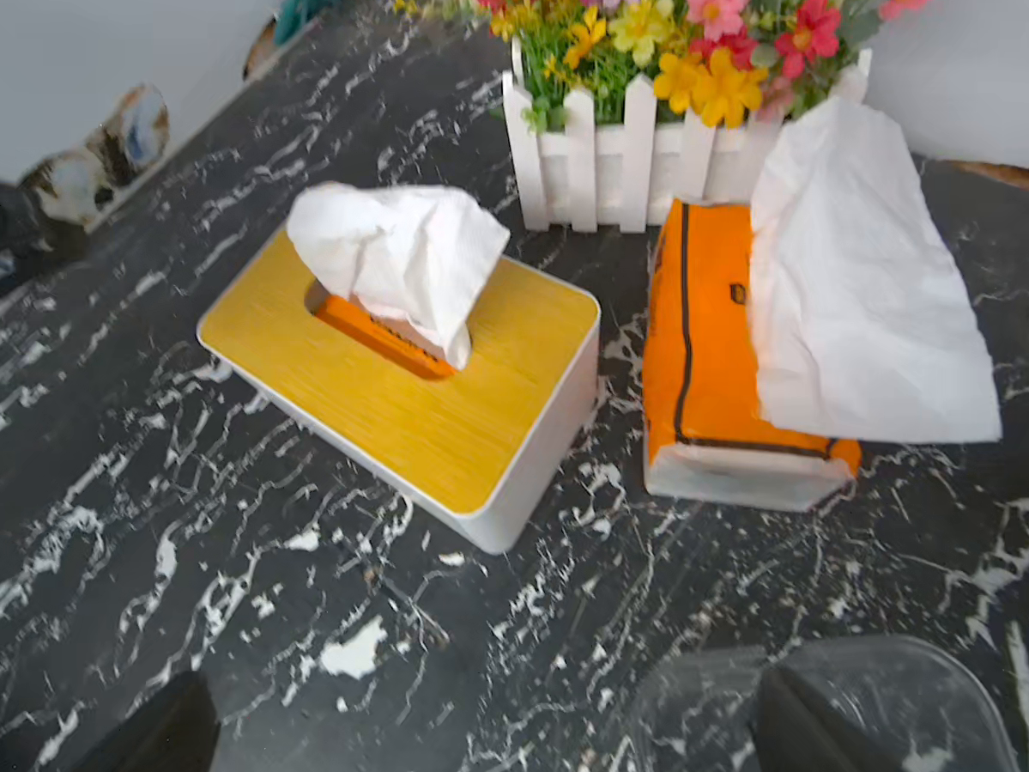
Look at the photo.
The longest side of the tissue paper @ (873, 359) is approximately 14.4 centimetres.
